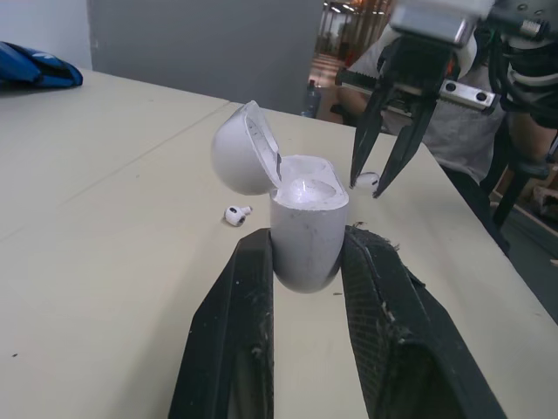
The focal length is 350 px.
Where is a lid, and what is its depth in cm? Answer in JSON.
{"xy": [245, 148], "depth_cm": 8.5}
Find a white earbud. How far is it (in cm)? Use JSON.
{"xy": [235, 214], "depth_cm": 28.3}
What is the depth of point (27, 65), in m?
0.510
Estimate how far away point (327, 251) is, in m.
0.086
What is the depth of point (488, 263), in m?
0.307
